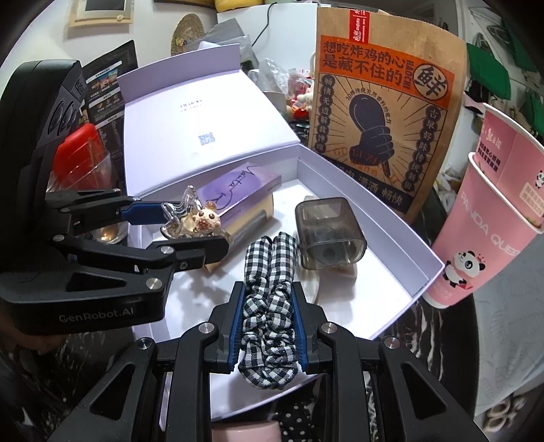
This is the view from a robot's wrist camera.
<question>Judging by the image, how wide do you think the smoky square case near <328, 235> is? A rough figure will do. Say it as you would aloud.</question>
<answer>forty-four millimetres</answer>
<question>Would you say the smoky square case near <328, 235> or the black-and-white checked scrunchie near <269, 296> is farther from the camera?</question>
<answer>the smoky square case</answer>
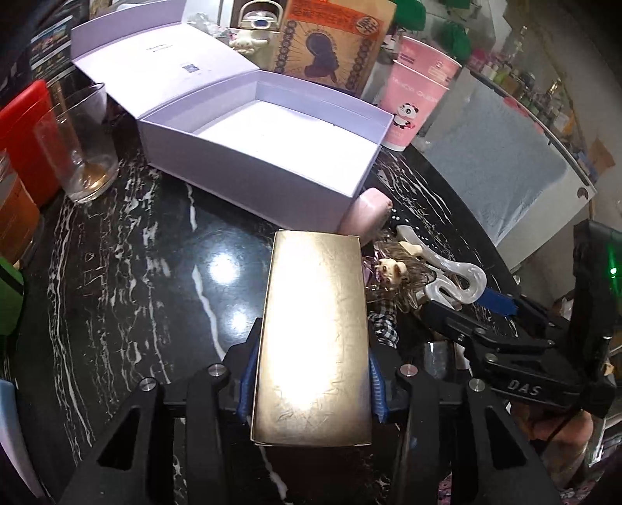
<question>Judging by the image, how wide do you think the gold box near <315, 330> is? A rough figure will do. Say it as you would aloud.</question>
<answer>forty-three millimetres</answer>
<question>Would you say the gold box near <315, 330> or the open lilac box near <249, 171> is farther from the camera?</question>
<answer>the open lilac box</answer>
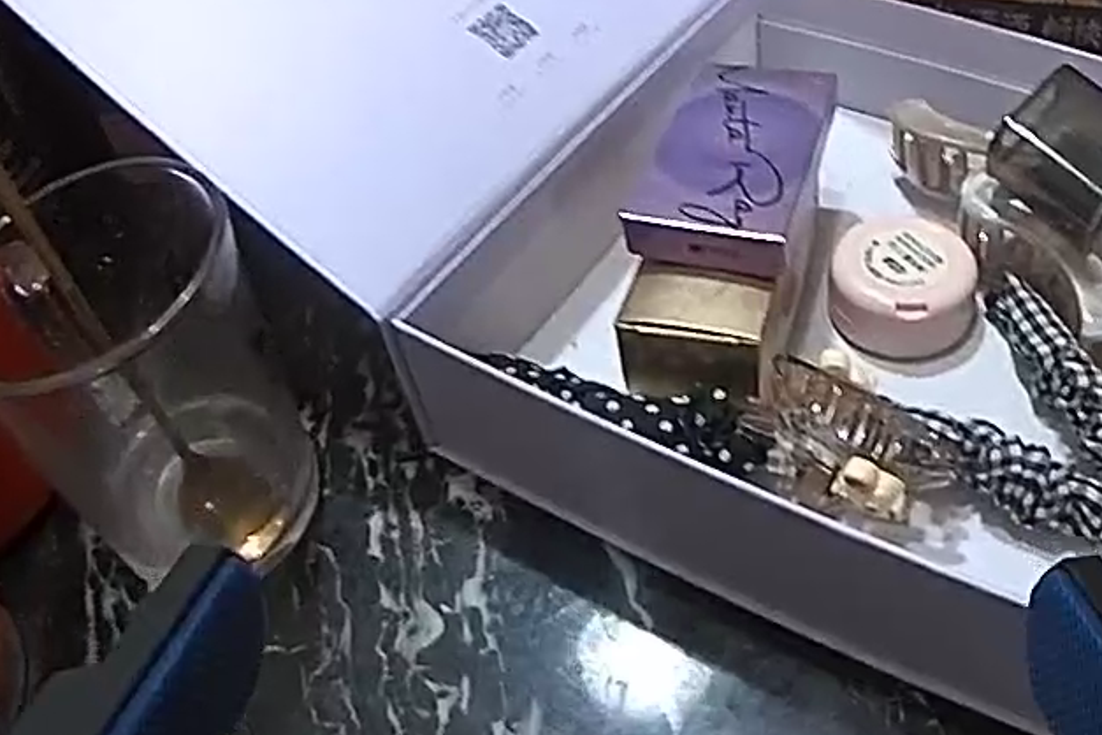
<question>Would you say the purple carton near <739, 174> or the lavender gift box near <783, 588> is farther from the camera?</question>
<answer>the purple carton</answer>
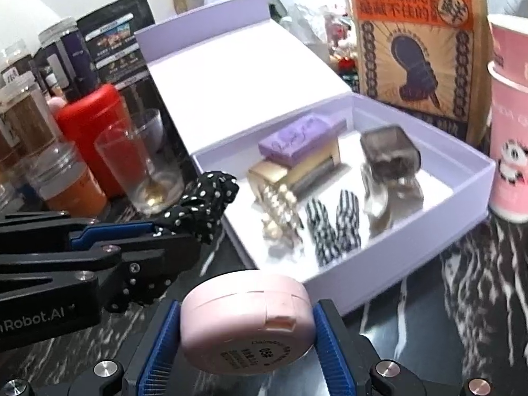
<question>Would you say the round pink compact near <249, 324> or the scrunchie near <201, 197> is farther from the camera?</question>
<answer>the scrunchie</answer>
